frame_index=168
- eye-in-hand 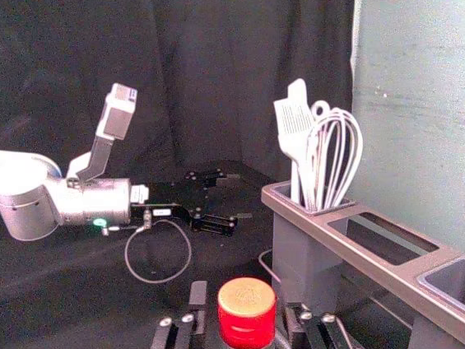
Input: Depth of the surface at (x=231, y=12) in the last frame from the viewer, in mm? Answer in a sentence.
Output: Relative to the camera, the surface at (x=231, y=12) in the last frame sits at a depth of 770 millimetres.
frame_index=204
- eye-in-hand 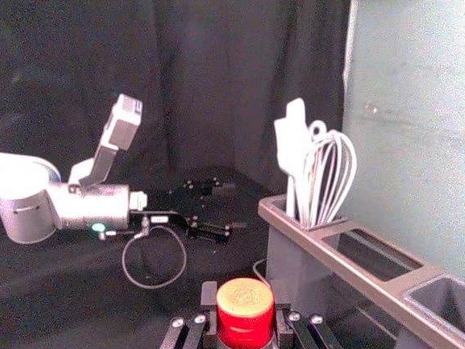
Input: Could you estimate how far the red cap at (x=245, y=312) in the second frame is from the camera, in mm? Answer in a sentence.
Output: The red cap at (x=245, y=312) in the second frame is at a depth of 135 millimetres.
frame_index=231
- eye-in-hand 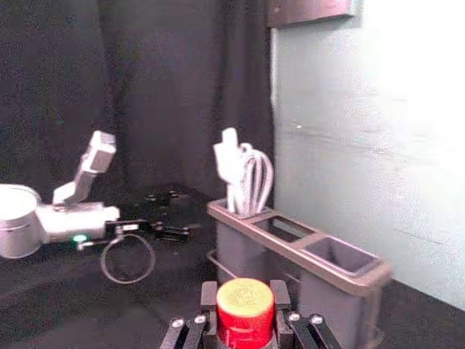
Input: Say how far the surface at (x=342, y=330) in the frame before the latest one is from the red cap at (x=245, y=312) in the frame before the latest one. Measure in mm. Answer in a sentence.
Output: A straight line from the surface at (x=342, y=330) in the frame before the latest one to the red cap at (x=245, y=312) in the frame before the latest one would be 310 millimetres long.
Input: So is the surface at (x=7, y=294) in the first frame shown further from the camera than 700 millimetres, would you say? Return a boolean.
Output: false
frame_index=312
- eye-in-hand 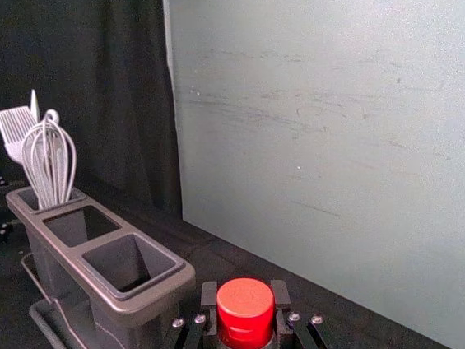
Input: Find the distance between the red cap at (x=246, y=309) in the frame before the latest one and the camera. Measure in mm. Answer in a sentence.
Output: The red cap at (x=246, y=309) in the frame before the latest one lies at roughly 138 millimetres from the camera.
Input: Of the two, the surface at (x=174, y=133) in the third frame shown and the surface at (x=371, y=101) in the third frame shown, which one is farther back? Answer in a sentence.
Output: Of the surface at (x=174, y=133) in the third frame shown and the surface at (x=371, y=101) in the third frame shown, the one with the larger depth is the surface at (x=174, y=133) in the third frame shown.
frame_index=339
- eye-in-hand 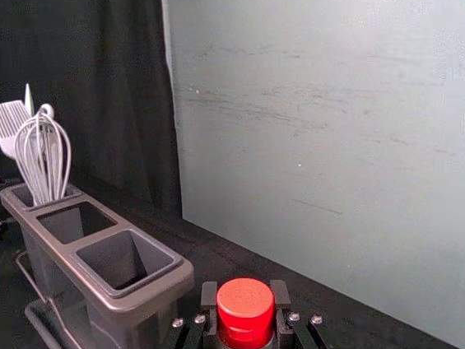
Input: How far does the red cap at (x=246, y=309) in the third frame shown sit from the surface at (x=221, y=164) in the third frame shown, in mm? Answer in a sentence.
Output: The surface at (x=221, y=164) in the third frame shown and the red cap at (x=246, y=309) in the third frame shown are 290 millimetres apart.
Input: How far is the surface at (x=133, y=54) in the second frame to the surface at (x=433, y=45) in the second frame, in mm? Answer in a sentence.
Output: distance from the surface at (x=133, y=54) in the second frame to the surface at (x=433, y=45) in the second frame is roughly 652 millimetres
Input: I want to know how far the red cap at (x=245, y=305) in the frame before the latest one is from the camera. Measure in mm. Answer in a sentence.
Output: The camera's distance to the red cap at (x=245, y=305) in the frame before the latest one comes out to 140 millimetres.
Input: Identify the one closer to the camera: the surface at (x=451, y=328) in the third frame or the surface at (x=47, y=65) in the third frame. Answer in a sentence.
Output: Out of the surface at (x=451, y=328) in the third frame and the surface at (x=47, y=65) in the third frame, closest to the camera is the surface at (x=451, y=328) in the third frame.
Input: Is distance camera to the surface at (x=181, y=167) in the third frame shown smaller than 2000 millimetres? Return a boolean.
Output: true
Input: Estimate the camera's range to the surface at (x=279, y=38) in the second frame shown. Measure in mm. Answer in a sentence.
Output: The surface at (x=279, y=38) in the second frame shown sits 834 millimetres from the camera.
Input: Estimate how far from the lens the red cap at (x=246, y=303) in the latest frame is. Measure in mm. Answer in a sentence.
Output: The image puts the red cap at (x=246, y=303) in the latest frame at a depth of 141 millimetres.
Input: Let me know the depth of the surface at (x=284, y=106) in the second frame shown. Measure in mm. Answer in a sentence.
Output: In camera coordinates, the surface at (x=284, y=106) in the second frame shown has a depth of 908 millimetres.
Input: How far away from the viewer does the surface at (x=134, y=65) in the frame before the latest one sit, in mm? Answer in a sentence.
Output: The distance between the lens and the surface at (x=134, y=65) in the frame before the latest one is 874 millimetres.
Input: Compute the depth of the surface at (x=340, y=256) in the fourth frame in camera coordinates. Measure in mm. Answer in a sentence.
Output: Looking through the camera, the surface at (x=340, y=256) in the fourth frame is about 755 millimetres away.
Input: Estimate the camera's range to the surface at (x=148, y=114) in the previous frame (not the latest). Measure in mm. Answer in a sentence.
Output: The depth of the surface at (x=148, y=114) in the previous frame (not the latest) is 922 millimetres.
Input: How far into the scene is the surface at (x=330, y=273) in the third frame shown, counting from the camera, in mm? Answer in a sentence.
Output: The camera is separated from the surface at (x=330, y=273) in the third frame shown by 298 millimetres.
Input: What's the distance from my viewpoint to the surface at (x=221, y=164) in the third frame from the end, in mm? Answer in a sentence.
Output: The scene depth at the surface at (x=221, y=164) in the third frame from the end is 418 millimetres.
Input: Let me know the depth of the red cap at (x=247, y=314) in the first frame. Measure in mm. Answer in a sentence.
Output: In camera coordinates, the red cap at (x=247, y=314) in the first frame has a depth of 132 millimetres.
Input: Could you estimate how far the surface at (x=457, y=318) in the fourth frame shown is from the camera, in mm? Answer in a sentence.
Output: The distance between the lens and the surface at (x=457, y=318) in the fourth frame shown is 631 millimetres.
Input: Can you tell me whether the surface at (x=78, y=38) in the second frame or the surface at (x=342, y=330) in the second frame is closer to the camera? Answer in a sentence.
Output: The nearer to the camera, of the surface at (x=78, y=38) in the second frame and the surface at (x=342, y=330) in the second frame, is the surface at (x=342, y=330) in the second frame.
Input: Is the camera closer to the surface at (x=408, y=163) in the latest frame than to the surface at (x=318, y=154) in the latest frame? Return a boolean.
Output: true
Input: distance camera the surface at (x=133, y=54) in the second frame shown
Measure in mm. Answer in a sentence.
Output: The surface at (x=133, y=54) in the second frame shown appears at a camera distance of 736 millimetres.
